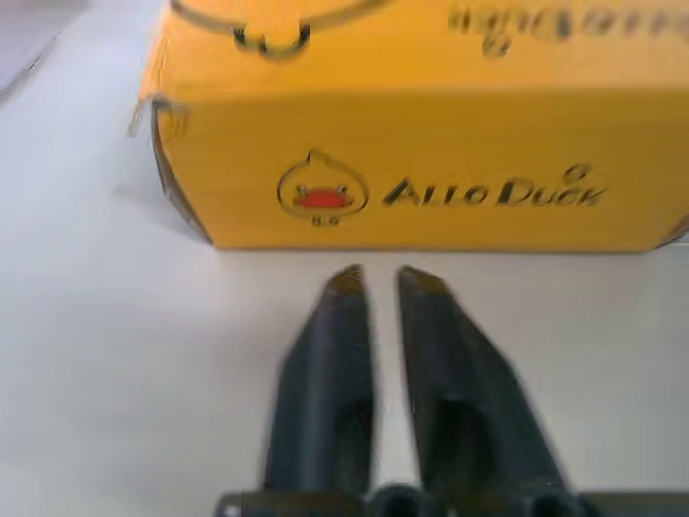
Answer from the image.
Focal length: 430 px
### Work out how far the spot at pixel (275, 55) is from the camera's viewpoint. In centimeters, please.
It's roughly 11.6 centimeters from the lens.

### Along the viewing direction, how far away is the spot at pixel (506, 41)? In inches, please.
It's about 4.4 inches away.

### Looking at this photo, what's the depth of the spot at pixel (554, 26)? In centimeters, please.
11.4 centimeters.

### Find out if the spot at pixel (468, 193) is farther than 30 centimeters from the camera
No.

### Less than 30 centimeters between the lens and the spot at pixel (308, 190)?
Yes.

